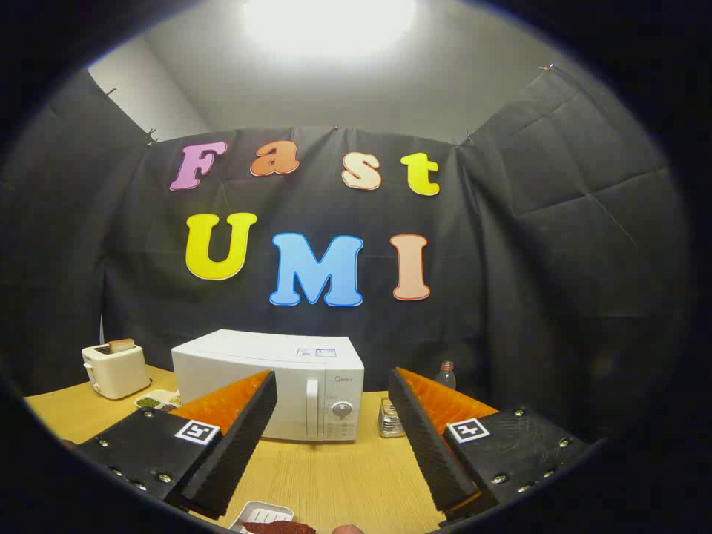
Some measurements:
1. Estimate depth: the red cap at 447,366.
About 50.5 cm
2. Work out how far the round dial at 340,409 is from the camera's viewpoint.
About 38.7 cm
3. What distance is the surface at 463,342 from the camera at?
About 87.4 cm
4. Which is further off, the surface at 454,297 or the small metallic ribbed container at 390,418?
The surface at 454,297
